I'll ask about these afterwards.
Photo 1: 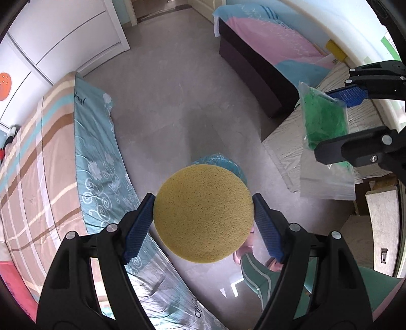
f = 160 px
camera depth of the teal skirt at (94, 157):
0.441 m
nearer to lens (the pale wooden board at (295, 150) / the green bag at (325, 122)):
the green bag
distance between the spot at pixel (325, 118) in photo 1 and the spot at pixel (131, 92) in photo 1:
1.067 m
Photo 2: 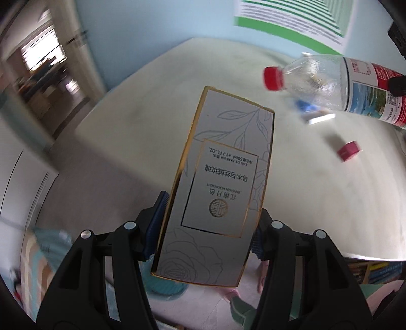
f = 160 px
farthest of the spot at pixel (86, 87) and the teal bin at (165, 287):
the spot at pixel (86, 87)
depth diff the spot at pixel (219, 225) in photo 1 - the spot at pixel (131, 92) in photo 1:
-0.796 m
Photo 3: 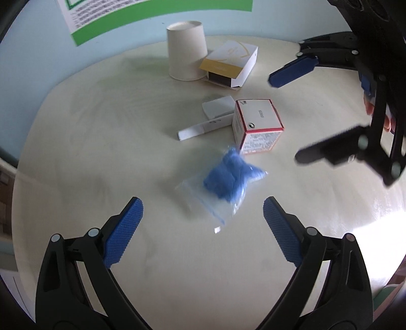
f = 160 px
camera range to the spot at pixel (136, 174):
0.150 m
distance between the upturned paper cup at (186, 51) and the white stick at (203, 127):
0.128 m
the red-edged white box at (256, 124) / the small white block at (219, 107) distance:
0.067 m
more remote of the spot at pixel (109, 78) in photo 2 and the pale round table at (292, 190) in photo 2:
the spot at pixel (109, 78) in photo 2
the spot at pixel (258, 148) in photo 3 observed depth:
0.152 m
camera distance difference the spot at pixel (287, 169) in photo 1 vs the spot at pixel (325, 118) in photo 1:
0.599 m
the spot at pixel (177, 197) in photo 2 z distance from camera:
0.074 m
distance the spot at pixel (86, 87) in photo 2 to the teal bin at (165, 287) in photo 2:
1.964 m
